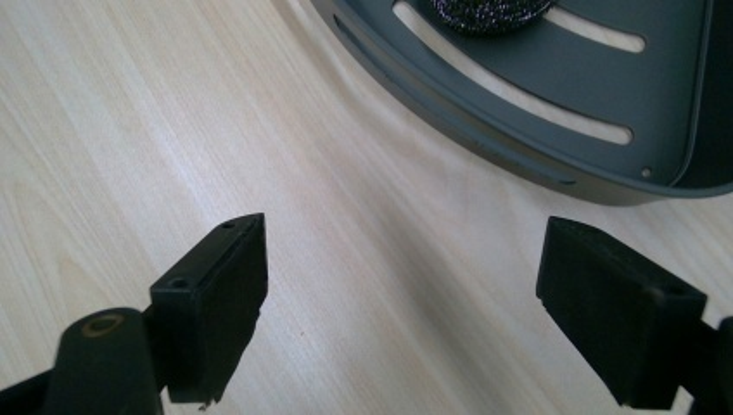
(1) Report the depth value at the spot at pixel <403, 377>.
Solution: It's about 16.2 cm away.
(2) Report the depth value at the spot at pixel <229, 277>.
Solution: It's about 7.5 cm away.
(3) Report the depth value at the spot at pixel <130, 191>.
Solution: It's about 17.5 cm away.
(4) Report the depth value at the spot at pixel <643, 280>.
Solution: It's about 6.6 cm away.
(5) Report the depth value at the spot at pixel <616, 350>.
Solution: It's about 7.2 cm away.
(6) Report the depth value at the spot at pixel <239, 227>.
Solution: It's about 8.9 cm away.
(7) Looking at this photo, what's the depth of the spot at pixel <158, 336>?
Solution: The spot at pixel <158, 336> sits about 6.5 cm away.
(8) In three-dimensional space, how far apart are the spot at pixel <616, 350> and the spot at pixel <643, 280>?
Solution: Roughly 1.5 cm.
